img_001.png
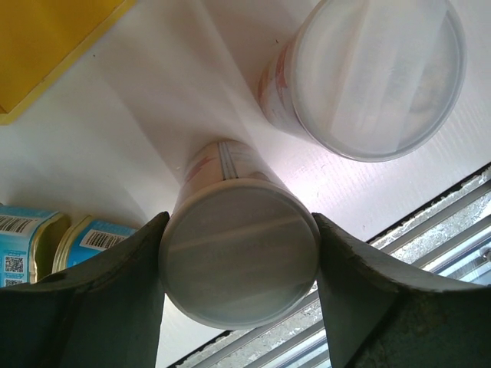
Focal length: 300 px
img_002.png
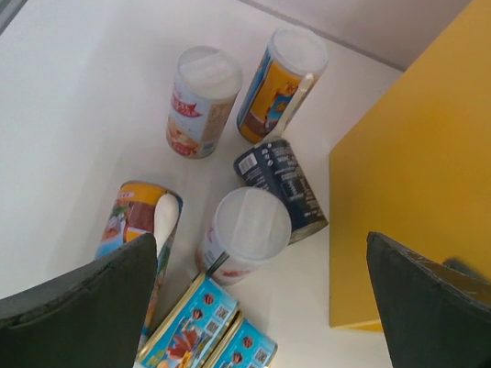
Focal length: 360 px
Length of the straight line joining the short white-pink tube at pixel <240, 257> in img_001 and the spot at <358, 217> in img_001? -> I get 16.6 cm.
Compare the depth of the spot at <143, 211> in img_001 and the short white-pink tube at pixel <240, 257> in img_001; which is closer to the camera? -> Going with the short white-pink tube at pixel <240, 257> in img_001.
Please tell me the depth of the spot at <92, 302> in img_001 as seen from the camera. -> Close to 6.8 cm.
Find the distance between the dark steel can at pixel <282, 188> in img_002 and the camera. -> I'd estimate 37.6 cm.
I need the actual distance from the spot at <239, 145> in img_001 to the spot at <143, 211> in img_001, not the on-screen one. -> I'd say 9.4 cm.
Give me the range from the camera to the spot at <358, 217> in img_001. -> Estimated at 25.1 cm.
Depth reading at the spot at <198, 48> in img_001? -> Close to 21.1 cm.
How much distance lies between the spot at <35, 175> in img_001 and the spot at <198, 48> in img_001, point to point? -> Around 15.5 cm.
